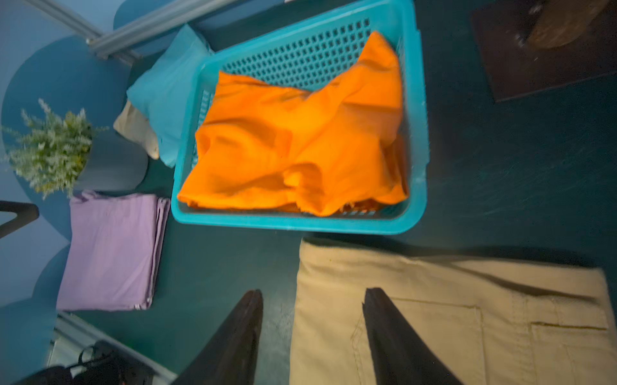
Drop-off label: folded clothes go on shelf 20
Q1. Which is farther from the spot the photo was taken from, the spot @ <137, 132> or the small grey pot @ <113, 163>?
A1. The spot @ <137, 132>

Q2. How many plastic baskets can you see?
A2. There is one plastic basket.

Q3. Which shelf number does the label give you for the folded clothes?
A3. The label says folded clothes go on shelf 20.

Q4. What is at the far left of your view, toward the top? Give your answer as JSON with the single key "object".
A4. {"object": "potted plant"}

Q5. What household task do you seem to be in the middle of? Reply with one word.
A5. Laundry

